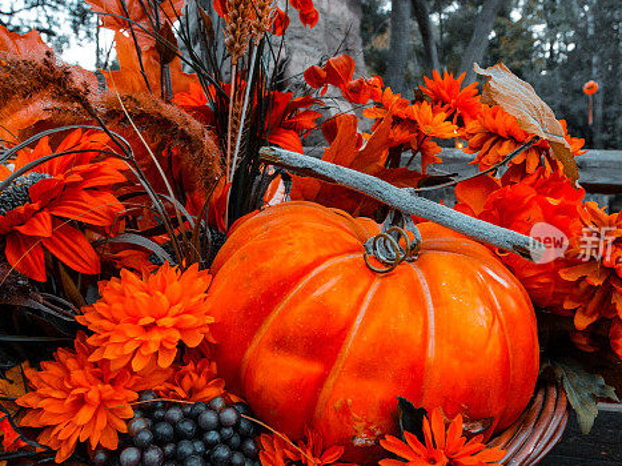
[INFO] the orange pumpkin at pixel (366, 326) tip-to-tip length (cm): 30.3
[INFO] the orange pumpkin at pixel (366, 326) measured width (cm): 21.2
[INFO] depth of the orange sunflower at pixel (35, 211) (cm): 54.1
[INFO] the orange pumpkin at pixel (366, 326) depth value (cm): 55.8
